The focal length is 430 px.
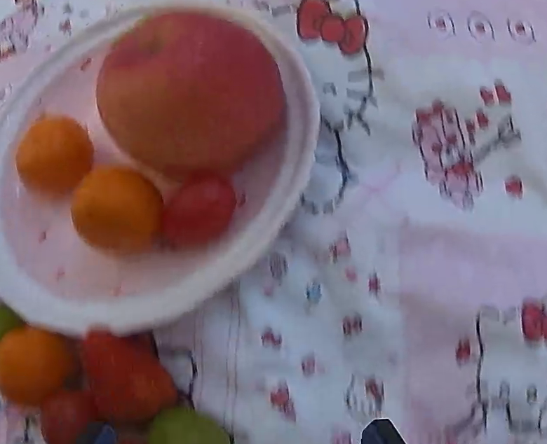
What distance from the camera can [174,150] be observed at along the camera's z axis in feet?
0.573

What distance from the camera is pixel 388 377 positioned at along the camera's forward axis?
0.513ft

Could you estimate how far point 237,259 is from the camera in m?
0.175

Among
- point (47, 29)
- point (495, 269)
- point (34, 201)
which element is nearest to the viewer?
point (495, 269)

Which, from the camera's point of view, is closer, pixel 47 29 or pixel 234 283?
pixel 234 283

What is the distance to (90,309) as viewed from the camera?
180mm

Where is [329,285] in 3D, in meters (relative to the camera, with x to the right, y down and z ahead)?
(0.023, 0.026, 0.177)

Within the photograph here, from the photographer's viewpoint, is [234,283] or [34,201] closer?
[234,283]

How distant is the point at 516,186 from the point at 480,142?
0.026 metres

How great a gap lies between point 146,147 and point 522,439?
0.186 meters

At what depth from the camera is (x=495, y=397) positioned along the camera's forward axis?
0.134 m

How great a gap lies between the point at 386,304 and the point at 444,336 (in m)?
0.027

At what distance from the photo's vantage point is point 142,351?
16.9 centimetres

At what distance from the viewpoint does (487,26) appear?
0.194 m

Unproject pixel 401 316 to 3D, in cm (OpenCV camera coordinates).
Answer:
(5.1, 3.5, 16.2)

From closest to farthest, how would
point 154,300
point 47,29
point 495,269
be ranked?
point 495,269, point 154,300, point 47,29

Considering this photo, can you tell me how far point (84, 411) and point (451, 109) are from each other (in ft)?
0.694

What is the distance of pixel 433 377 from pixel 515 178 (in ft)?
0.319

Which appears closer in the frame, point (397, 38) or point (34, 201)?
point (397, 38)

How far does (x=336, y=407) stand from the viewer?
6.22 inches

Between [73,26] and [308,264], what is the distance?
0.755 feet

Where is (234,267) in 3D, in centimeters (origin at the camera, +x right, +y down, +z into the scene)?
(-1.5, 1.8, 17.1)

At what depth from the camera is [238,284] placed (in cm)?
18.7
